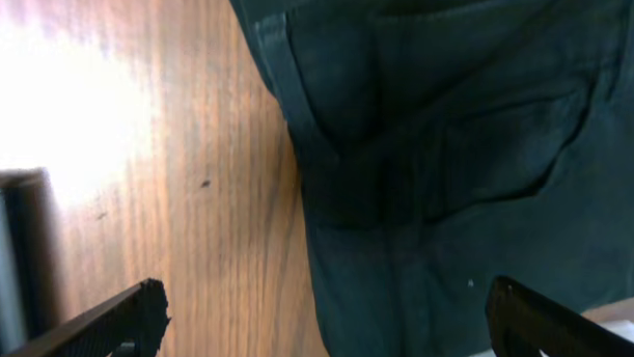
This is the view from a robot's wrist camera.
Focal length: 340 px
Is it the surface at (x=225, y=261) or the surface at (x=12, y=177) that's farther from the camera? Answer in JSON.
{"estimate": "surface at (x=225, y=261)"}
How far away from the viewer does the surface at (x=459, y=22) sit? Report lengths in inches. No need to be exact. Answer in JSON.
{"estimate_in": 7}
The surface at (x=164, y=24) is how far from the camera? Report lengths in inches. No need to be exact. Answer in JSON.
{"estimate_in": 6}
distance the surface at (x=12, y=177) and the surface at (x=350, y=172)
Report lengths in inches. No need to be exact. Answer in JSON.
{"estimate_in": 6}
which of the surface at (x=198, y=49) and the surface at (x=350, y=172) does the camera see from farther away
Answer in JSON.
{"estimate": "surface at (x=350, y=172)"}
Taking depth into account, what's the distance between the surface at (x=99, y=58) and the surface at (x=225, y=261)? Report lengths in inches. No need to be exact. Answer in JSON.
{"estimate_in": 5}
